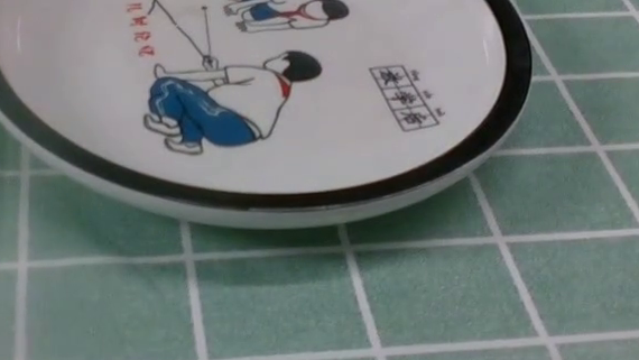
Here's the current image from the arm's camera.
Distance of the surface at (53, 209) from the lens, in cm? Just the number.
31.3
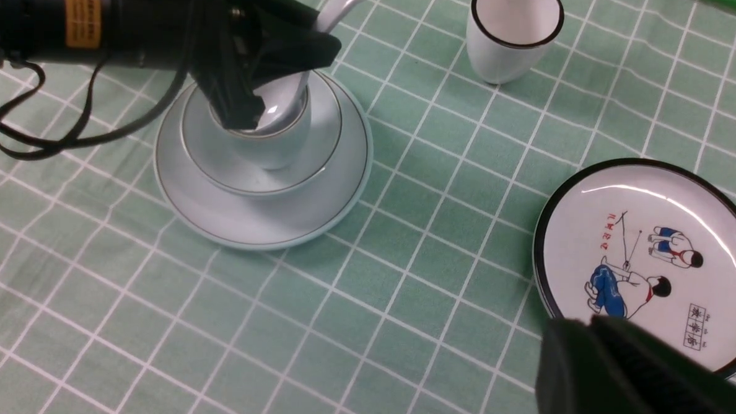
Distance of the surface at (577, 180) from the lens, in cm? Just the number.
47.6
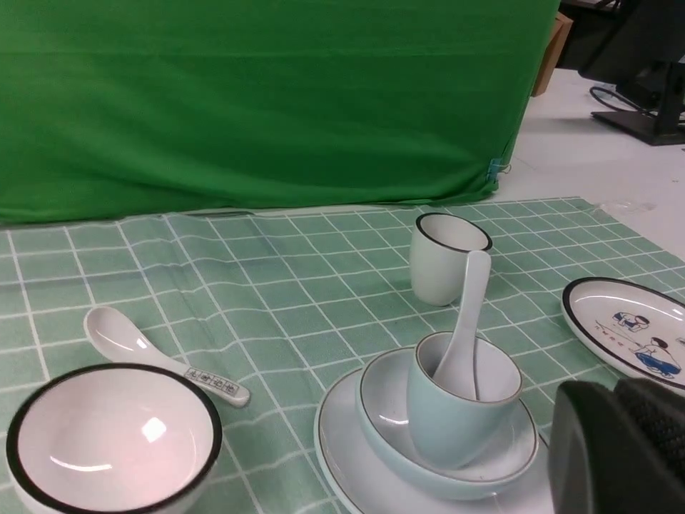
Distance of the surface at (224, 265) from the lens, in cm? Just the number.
63.0
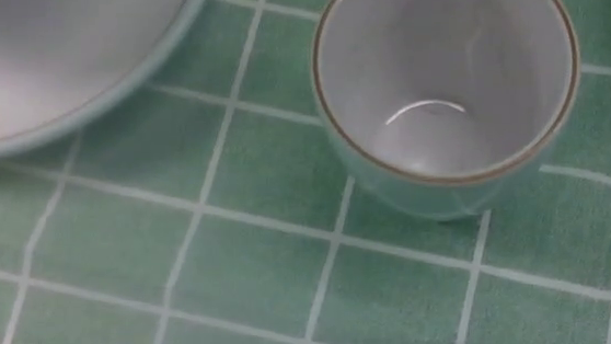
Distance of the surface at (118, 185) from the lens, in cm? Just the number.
35.2
